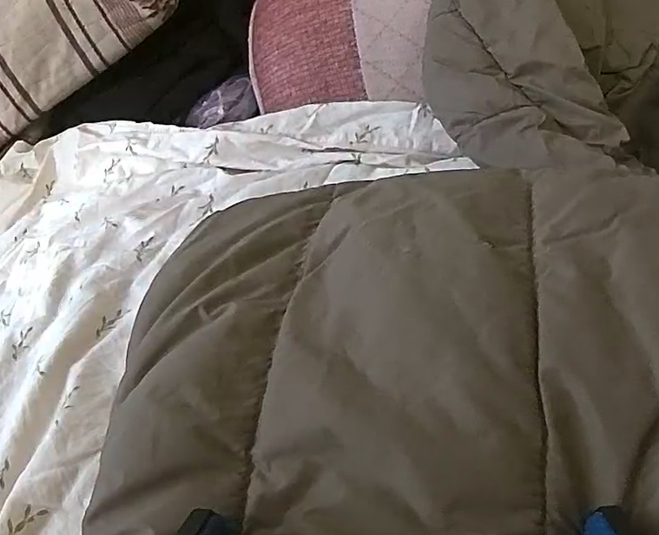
Which is farther from the spot the photo was taken from, pixel (x=653, y=288) or the hood at (x=620, y=19)?
Answer:
hood at (x=620, y=19)
Which sits in front relative to the camera, pixel (x=278, y=96) or the olive-grey hooded puffer jacket at (x=585, y=331)?
Answer:
olive-grey hooded puffer jacket at (x=585, y=331)
Identify the one closer to the camera: pixel (x=231, y=402) or pixel (x=263, y=93).
Answer:
pixel (x=231, y=402)
In this picture, how far from the camera is pixel (x=159, y=139)? I need it in cm. A rough figure will do. Number only.
Answer:
43
Report the point-to-point distance between the olive-grey hooded puffer jacket at (x=585, y=331) and the hood at (x=620, y=19). I need it in cm. A rough figure will do. Number only.
Answer:
29
Find the distance between pixel (x=128, y=42) and the camera. I need it in cm. A rough figure will do. Number only.
Answer:
46
